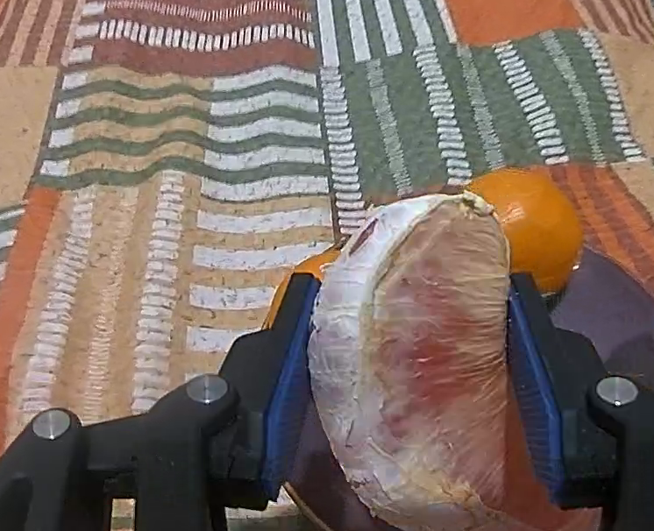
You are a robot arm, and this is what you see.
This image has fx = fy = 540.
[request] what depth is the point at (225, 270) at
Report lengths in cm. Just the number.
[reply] 27.1
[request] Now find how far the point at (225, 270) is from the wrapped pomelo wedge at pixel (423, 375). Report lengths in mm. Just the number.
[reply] 183
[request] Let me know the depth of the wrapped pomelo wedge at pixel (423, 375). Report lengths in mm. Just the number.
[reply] 103
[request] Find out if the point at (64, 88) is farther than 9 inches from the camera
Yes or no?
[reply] Yes
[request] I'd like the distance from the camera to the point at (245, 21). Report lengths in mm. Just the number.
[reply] 384
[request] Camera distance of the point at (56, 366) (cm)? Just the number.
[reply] 22.8
